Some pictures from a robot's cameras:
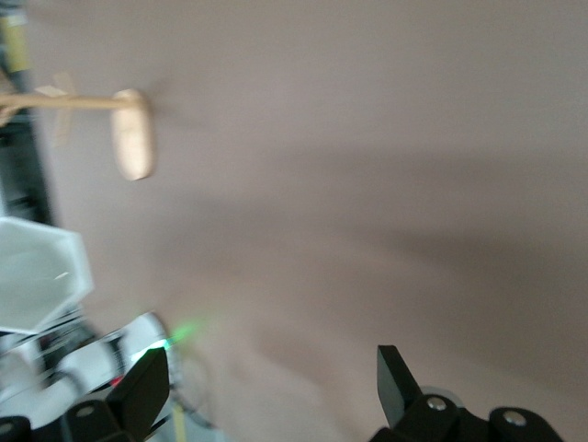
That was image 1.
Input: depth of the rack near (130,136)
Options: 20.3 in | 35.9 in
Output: 35.9 in
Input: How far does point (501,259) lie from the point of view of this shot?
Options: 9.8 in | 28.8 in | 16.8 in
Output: 16.8 in
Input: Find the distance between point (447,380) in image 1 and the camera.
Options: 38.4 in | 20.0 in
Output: 20.0 in
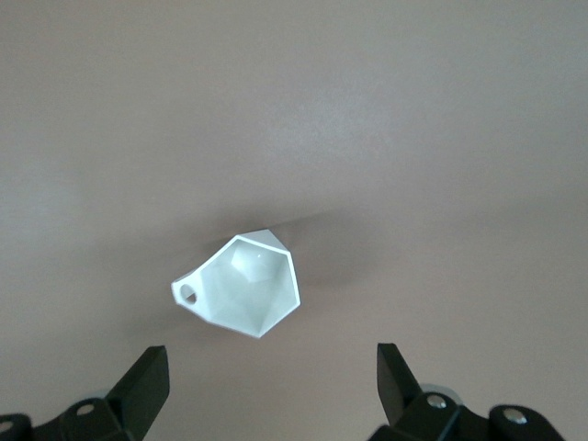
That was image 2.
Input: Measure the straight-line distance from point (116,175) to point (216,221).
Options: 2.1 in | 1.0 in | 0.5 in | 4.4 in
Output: 4.4 in
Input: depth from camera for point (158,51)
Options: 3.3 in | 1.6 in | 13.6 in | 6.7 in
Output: 13.6 in
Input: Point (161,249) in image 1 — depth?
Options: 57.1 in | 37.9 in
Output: 37.9 in
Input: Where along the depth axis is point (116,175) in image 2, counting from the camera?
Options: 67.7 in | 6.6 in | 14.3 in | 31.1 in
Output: 14.3 in
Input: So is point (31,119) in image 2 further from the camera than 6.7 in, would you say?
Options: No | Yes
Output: Yes
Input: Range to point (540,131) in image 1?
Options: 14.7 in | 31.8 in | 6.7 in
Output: 14.7 in
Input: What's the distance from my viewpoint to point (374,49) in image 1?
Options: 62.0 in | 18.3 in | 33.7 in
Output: 18.3 in
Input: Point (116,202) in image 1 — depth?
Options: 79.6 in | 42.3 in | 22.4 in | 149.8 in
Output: 42.3 in
